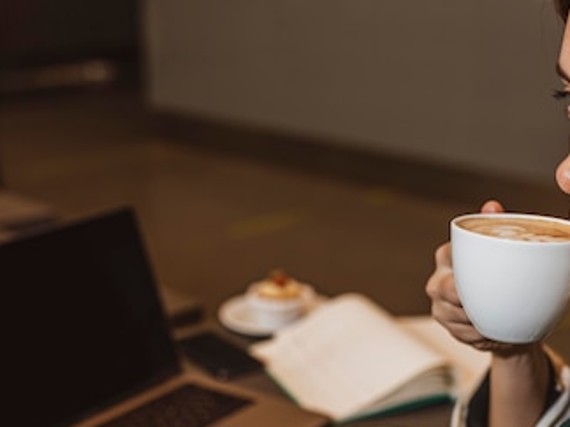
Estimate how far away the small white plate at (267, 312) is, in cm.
158.3
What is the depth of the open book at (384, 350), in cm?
136.7
